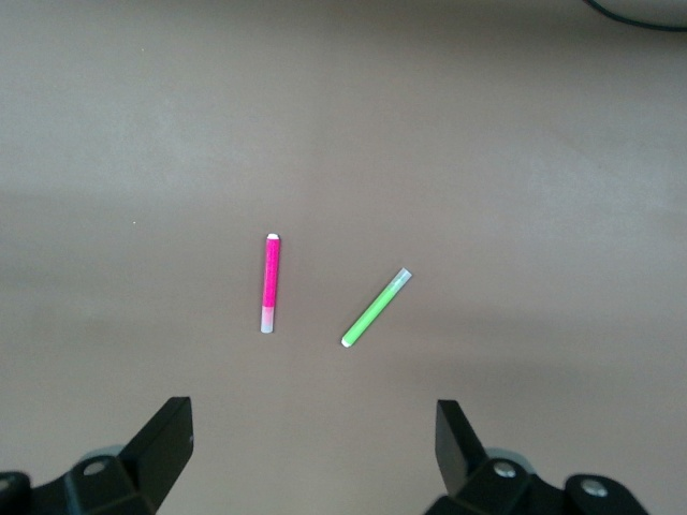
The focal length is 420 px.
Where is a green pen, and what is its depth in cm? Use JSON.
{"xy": [402, 278], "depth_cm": 55.4}
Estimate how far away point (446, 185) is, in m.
0.549
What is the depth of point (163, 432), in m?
0.125
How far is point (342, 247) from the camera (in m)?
0.556
